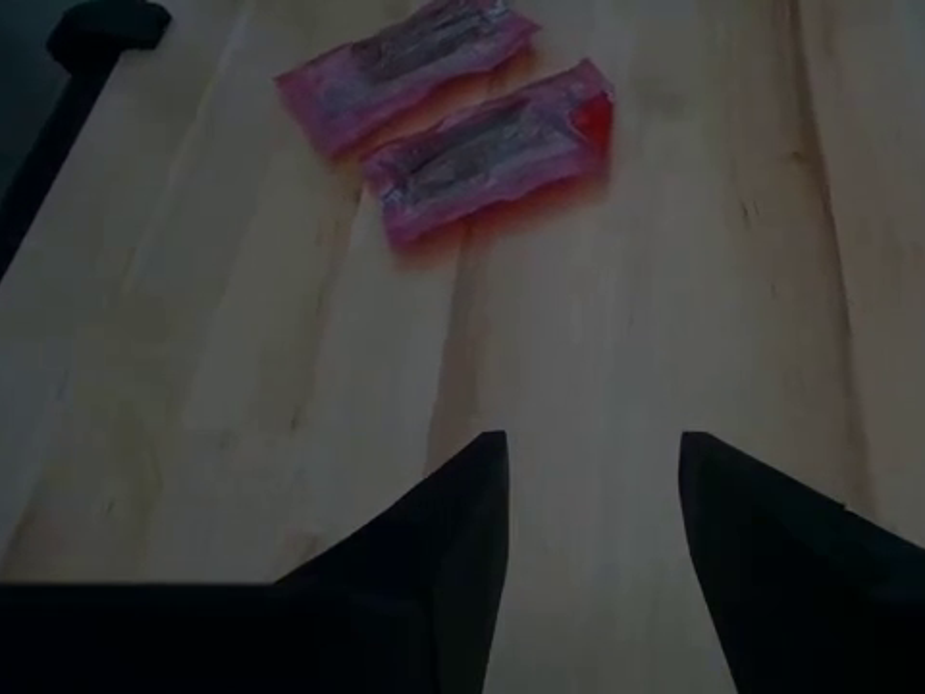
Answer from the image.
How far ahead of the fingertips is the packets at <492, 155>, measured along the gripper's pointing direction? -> It's 16.7 cm.
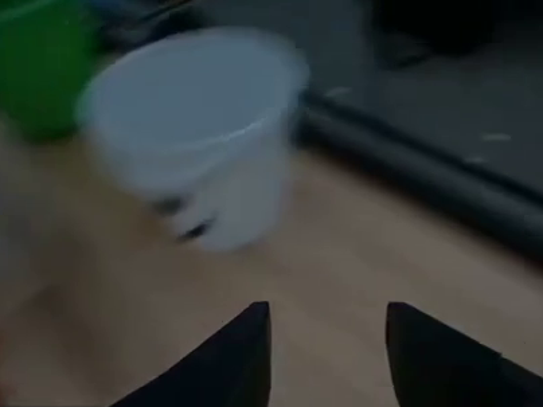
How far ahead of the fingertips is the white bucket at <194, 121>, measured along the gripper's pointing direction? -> It's 28.3 cm.
